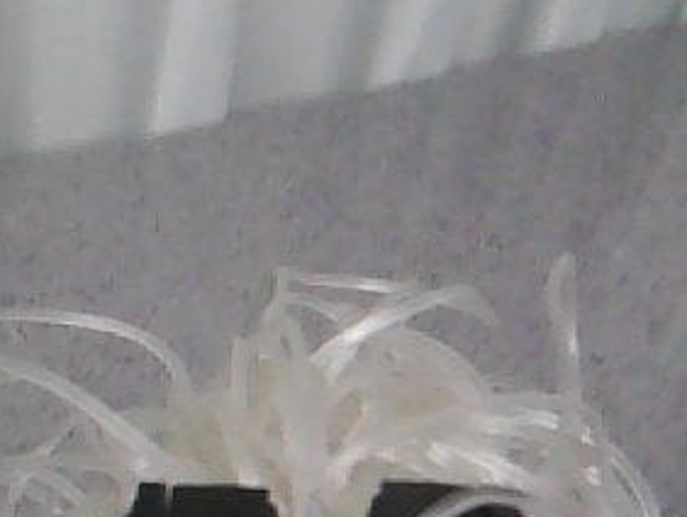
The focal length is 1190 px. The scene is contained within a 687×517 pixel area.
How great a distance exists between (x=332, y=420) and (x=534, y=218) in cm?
43.1

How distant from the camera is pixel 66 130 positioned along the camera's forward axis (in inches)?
21.68

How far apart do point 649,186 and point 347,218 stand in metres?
0.172

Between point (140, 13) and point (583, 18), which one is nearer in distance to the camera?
point (140, 13)

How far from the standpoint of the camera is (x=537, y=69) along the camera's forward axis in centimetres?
69.5

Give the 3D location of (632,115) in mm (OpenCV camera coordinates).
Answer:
(160, -79, 668)

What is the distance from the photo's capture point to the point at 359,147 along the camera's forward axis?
583 mm

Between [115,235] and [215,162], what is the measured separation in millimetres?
76

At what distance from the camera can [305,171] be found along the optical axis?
0.555m

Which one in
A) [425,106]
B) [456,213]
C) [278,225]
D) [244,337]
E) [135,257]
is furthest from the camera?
[425,106]

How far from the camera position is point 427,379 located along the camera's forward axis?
155 mm

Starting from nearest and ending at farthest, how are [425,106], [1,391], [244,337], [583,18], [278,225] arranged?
[1,391]
[244,337]
[278,225]
[425,106]
[583,18]

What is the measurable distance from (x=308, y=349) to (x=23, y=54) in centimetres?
40.2

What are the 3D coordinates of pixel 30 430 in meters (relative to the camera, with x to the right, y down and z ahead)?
(-0.104, 0.057, 0.394)

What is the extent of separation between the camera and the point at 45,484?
1.233 ft

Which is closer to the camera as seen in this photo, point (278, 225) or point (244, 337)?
point (244, 337)

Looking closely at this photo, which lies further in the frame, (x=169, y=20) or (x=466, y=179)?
(x=466, y=179)

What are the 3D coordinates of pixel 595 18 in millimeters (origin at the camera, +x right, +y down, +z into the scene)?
(153, -145, 734)

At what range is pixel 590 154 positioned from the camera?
0.621 metres

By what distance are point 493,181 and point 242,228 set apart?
0.137m

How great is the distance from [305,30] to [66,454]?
0.303 meters

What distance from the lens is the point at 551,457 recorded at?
0.520 feet

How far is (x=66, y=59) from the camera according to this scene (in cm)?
53.7
